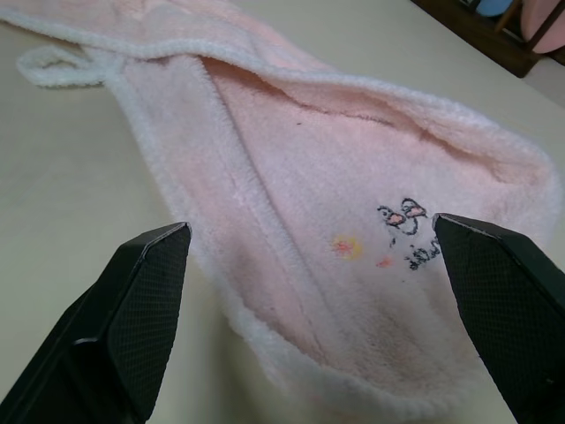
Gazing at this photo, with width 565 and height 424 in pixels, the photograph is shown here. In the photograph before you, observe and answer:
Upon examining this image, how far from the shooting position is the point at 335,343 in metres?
0.127

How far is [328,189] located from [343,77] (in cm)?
6.7

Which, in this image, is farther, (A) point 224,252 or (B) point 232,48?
(B) point 232,48

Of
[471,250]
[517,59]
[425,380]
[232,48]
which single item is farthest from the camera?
[517,59]

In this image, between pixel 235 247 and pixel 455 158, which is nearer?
pixel 235 247

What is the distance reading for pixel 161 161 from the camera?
0.530 ft

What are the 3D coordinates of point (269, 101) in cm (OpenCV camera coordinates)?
(-0.5, -6.6, 20.9)

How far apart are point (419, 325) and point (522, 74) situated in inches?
12.55

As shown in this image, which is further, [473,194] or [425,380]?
[473,194]

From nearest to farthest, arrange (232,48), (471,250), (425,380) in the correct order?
(471,250) → (425,380) → (232,48)

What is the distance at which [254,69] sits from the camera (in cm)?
19.2

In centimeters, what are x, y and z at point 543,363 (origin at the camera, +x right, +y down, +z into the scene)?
(4.8, 2.7, 6.2)

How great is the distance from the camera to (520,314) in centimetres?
6.7

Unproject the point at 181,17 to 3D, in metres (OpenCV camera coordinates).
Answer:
(-0.062, -0.124, 0.220)

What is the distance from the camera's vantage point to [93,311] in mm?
60

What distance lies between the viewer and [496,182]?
0.671ft

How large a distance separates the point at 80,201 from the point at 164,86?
8.4 centimetres

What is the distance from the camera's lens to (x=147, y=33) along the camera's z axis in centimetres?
21.2

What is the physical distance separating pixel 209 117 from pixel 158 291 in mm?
129

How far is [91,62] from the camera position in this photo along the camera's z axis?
7.54 inches

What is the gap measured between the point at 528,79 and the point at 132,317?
41.1cm

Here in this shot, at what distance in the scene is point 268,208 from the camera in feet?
0.526

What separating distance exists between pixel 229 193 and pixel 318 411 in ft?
0.305
